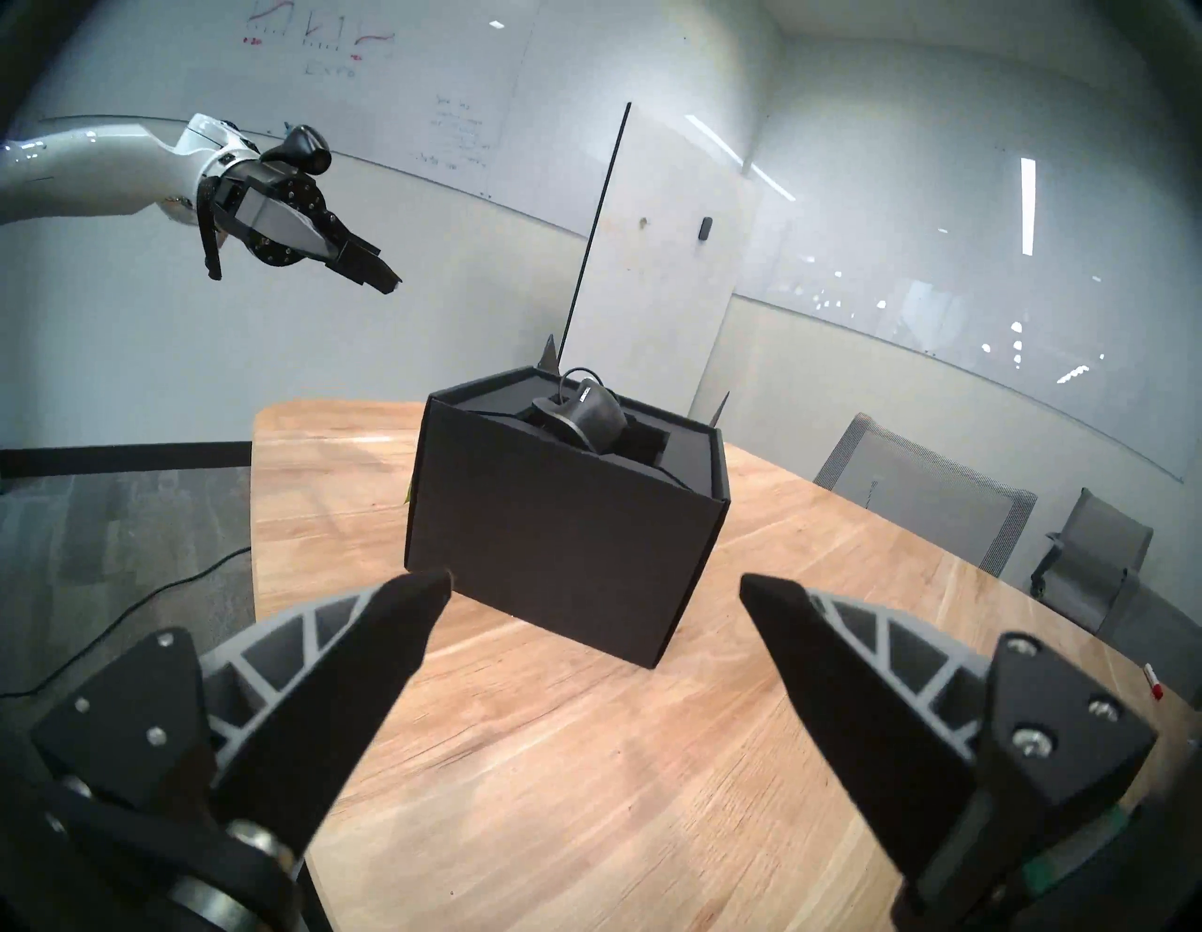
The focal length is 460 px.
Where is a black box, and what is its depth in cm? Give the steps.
Position in the image: (586, 545)
Edges: (417, 450), (707, 557)
Size in pixels = sqrt((707 - 417)^2 + (557 - 450)^2) = 309 px
Physical size ≈ 21.7 cm
Depth = focal length * physical size / size in pixels = 460 * 21.7 / 309 = 32.3 cm
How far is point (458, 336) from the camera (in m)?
2.063
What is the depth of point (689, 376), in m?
2.973
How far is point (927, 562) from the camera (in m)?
0.748
